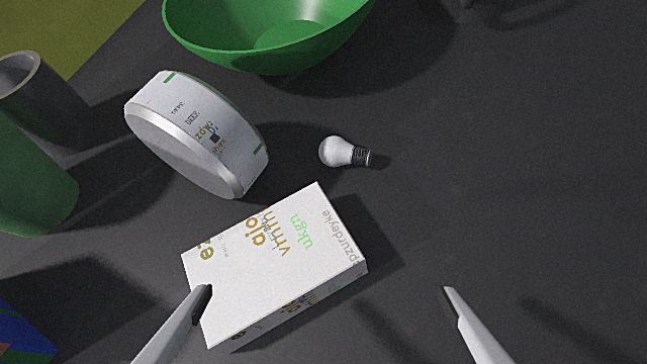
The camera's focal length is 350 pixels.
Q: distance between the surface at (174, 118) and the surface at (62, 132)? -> 6.6 inches
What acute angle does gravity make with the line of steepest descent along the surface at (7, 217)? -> 7°
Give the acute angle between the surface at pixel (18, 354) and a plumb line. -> 0°
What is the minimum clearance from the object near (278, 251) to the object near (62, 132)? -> 6.6 inches
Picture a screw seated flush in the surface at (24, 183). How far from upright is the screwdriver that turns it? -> 83°
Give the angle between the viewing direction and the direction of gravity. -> 33°
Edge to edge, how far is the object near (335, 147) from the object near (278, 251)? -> 0.9 inches
